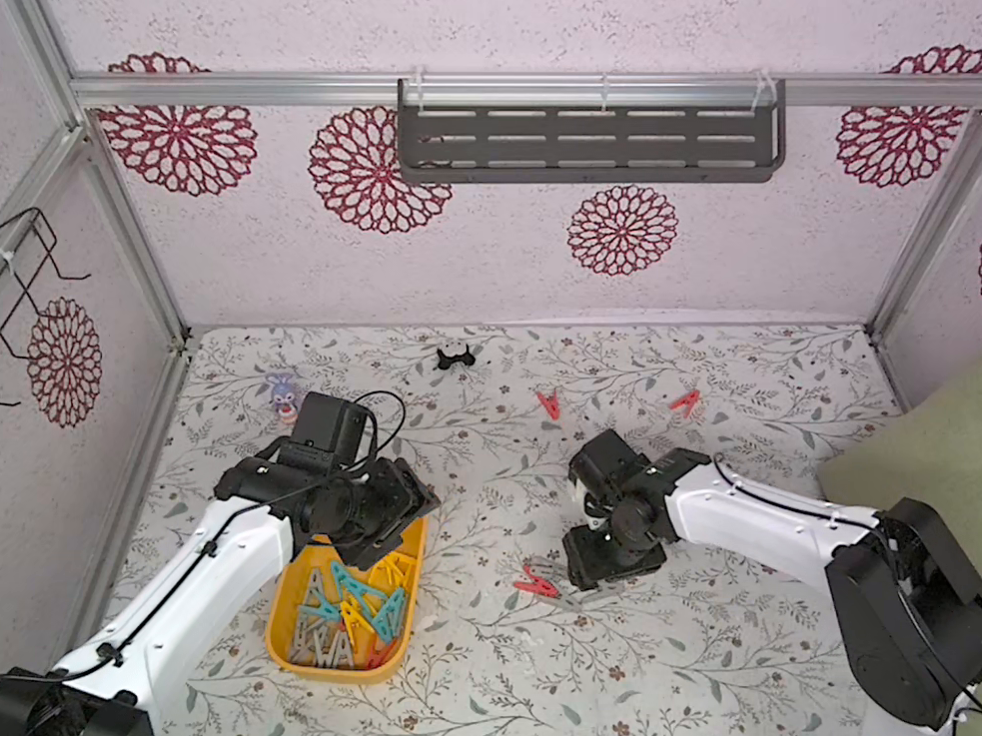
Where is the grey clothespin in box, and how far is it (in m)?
(320, 640), 0.883 m
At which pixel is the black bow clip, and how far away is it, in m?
(468, 358), 1.190 m
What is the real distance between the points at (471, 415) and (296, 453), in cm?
49.1
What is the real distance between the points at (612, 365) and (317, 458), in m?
0.66
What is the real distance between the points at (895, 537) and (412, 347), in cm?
83.2
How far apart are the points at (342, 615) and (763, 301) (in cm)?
85.3
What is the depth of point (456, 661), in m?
0.89
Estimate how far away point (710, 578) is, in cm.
95.9
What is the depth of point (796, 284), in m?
1.23
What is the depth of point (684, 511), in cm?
65.2
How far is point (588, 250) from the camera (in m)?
1.19
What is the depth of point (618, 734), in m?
0.84
